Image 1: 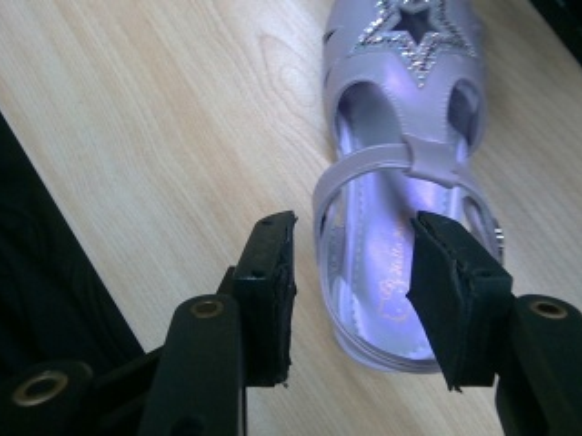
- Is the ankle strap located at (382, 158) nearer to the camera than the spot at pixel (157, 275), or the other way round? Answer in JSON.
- {"result": "ankle strap located at (382, 158)"}
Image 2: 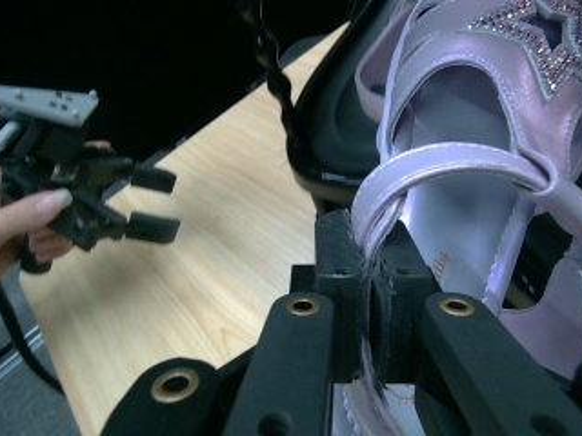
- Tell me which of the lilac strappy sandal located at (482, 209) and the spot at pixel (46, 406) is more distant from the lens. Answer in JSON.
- {"result": "spot at pixel (46, 406)"}
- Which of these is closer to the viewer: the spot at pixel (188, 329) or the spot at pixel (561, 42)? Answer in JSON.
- {"result": "spot at pixel (561, 42)"}
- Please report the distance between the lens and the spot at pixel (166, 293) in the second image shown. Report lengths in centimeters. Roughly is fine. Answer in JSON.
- {"result_cm": 38}
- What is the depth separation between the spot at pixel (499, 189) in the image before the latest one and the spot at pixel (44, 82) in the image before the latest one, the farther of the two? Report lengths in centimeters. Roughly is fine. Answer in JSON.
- {"result_cm": 3}
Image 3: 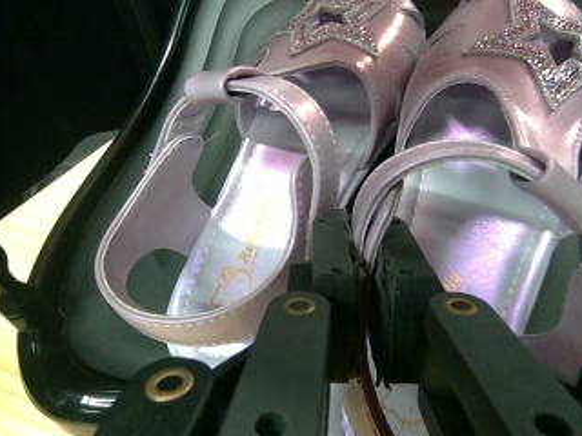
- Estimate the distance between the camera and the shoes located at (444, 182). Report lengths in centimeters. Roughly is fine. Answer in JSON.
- {"result_cm": 11}
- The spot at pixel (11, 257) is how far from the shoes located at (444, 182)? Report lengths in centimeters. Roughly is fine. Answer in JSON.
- {"result_cm": 41}
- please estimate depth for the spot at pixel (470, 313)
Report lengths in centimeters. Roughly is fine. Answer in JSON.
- {"result_cm": 7}
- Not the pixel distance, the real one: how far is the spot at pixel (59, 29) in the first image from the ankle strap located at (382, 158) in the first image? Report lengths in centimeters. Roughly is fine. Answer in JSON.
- {"result_cm": 19}
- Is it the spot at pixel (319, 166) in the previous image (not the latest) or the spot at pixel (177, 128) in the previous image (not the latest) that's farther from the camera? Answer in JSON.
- {"result": "spot at pixel (177, 128) in the previous image (not the latest)"}
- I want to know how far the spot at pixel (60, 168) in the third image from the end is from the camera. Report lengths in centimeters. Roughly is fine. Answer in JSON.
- {"result_cm": 21}
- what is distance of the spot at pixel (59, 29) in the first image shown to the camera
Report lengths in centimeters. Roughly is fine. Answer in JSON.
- {"result_cm": 21}
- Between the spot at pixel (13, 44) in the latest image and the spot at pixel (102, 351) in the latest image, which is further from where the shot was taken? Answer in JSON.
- {"result": "spot at pixel (13, 44) in the latest image"}
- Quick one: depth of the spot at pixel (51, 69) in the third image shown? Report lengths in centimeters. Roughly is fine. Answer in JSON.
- {"result_cm": 153}
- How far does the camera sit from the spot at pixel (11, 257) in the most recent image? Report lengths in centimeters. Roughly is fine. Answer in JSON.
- {"result_cm": 39}
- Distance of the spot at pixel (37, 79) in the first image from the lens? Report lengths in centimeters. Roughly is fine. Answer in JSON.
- {"result_cm": 22}
